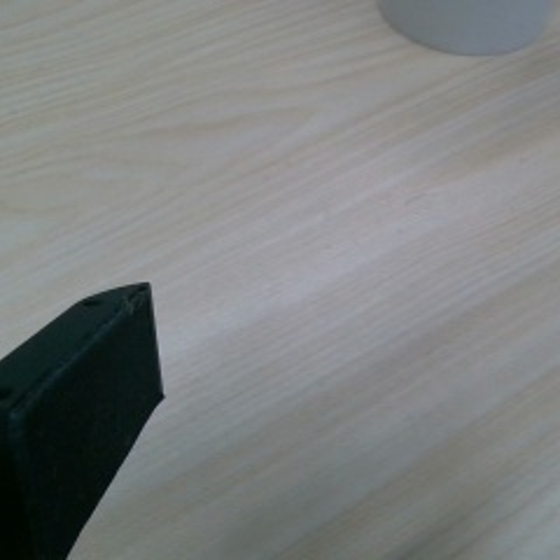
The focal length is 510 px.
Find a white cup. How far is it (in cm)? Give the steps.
Position in the image: (456, 26)
Opposite edges: (395, 28), (542, 28)
Span in the image = 542 − 395 = 147 px
Actual span ≈ 6.7 cm
Distance = focal length × actual span / span in the image = 510 × 6.7 / 147 = 23.2 cm
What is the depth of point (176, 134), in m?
0.195
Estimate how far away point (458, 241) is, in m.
0.172
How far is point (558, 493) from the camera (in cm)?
13.0
